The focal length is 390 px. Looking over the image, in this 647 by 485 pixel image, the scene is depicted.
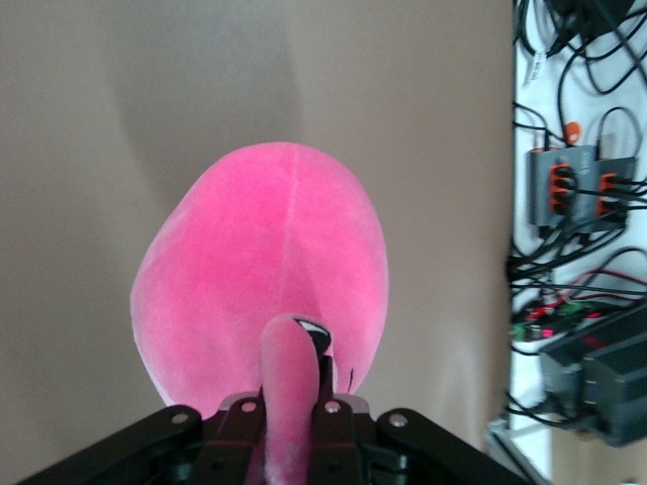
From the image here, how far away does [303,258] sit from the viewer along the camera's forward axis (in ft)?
0.542

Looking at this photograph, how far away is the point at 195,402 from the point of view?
163mm

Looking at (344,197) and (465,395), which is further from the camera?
(465,395)

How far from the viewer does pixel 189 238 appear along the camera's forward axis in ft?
0.582

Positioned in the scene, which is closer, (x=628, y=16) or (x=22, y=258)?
(x=22, y=258)

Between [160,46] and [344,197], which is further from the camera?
[160,46]

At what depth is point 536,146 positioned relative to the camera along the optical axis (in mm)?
458

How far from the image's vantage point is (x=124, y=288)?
0.403 metres

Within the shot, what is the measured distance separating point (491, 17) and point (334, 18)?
17.0 centimetres

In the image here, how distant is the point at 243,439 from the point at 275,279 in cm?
6.9

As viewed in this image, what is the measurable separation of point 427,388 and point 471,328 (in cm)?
10.2

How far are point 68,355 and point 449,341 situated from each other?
1.473 ft

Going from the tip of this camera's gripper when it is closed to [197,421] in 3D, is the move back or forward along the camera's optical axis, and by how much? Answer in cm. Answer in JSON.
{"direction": "back", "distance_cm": 5.1}

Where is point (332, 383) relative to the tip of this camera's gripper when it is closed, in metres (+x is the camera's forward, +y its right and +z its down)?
(-0.027, 0.012, -0.014)

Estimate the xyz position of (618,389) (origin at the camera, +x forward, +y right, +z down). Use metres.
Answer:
(0.471, 0.354, 0.173)

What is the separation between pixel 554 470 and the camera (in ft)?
2.090

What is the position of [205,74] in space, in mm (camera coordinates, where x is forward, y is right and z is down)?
(358, -111, -159)

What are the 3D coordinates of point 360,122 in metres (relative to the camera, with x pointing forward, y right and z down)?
(0.401, 0.035, -0.127)

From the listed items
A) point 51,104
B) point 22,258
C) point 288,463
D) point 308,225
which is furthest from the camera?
point 22,258

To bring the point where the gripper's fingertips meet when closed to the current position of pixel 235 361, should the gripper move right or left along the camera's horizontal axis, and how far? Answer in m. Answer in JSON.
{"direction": "left", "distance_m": 0.026}

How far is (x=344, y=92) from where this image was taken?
0.388 meters

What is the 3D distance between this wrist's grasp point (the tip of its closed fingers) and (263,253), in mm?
62

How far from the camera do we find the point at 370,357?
177 mm

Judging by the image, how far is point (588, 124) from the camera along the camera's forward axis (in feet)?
1.528

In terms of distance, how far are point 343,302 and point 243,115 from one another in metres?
0.272

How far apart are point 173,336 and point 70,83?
29.6cm

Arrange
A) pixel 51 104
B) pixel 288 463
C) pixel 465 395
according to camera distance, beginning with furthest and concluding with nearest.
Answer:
1. pixel 465 395
2. pixel 51 104
3. pixel 288 463
